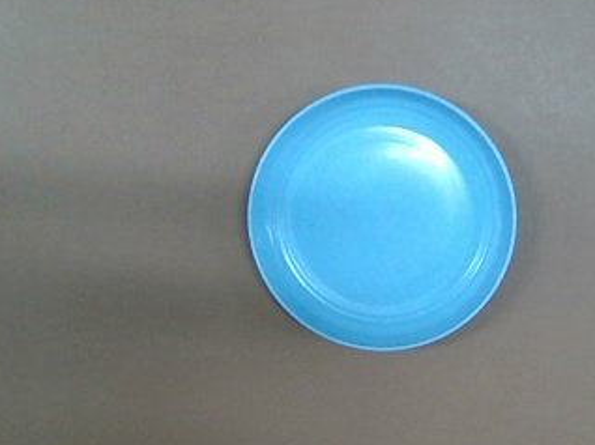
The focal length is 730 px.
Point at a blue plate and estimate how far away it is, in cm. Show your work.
Position in the image: (382, 217)
Opposite edges: (246, 217), (517, 217)
Size in pixels = 517 - 246 = 271 px
Actual size ≈ 19.9 cm
Depth = focal length × actual size / size in pixels = 730 × 19.9 / 271 = 53.6 cm
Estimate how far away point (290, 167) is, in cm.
54.1
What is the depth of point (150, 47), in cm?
54.0
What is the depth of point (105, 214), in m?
0.558
